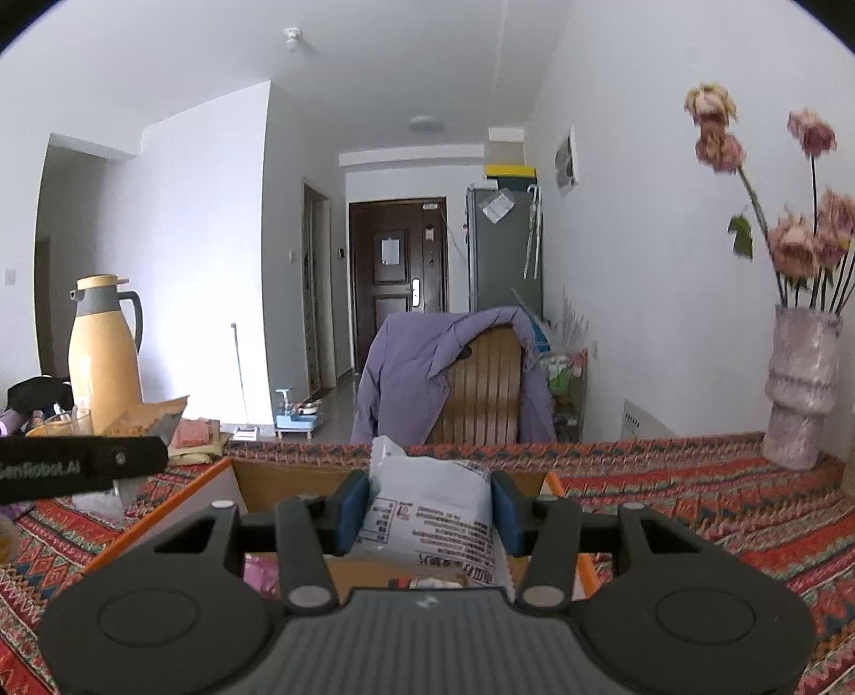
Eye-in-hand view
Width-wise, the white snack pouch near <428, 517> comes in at 38 mm.
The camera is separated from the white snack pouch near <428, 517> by 114 mm.
